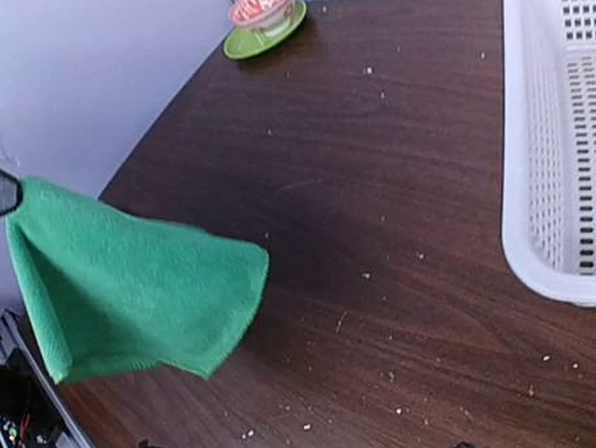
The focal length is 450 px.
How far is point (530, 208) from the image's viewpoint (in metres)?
0.23

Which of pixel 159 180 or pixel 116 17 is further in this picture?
pixel 116 17

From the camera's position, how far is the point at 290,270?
1.349ft

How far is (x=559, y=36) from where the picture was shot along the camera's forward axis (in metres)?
0.38

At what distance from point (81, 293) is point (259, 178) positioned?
27.9 cm

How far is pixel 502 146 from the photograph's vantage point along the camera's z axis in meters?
0.37

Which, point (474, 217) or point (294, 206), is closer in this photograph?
point (474, 217)

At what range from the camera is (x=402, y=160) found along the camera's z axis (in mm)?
418

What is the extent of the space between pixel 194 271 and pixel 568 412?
10.17 inches

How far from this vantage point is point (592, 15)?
1.137 feet

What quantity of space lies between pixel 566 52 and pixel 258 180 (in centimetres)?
36.3

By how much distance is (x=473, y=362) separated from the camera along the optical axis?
289 mm

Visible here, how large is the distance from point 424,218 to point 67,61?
0.60 m

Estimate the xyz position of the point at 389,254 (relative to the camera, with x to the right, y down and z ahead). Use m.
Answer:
(0.076, 0.025, 0.370)

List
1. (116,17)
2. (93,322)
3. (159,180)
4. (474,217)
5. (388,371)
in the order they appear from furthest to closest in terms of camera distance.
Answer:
1. (116,17)
2. (159,180)
3. (474,217)
4. (388,371)
5. (93,322)

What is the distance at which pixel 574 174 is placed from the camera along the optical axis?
12.37 inches

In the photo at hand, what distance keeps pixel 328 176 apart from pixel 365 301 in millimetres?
148

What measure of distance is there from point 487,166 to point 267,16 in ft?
1.38

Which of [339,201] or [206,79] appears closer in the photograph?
[339,201]

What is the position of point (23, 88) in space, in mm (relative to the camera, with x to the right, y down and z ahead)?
(-421, -209, 582)

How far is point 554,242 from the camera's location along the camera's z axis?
0.873ft

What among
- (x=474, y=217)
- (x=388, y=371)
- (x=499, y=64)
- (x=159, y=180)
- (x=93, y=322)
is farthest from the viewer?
(x=159, y=180)

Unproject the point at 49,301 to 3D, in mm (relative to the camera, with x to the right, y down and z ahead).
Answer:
(-149, 46, 240)
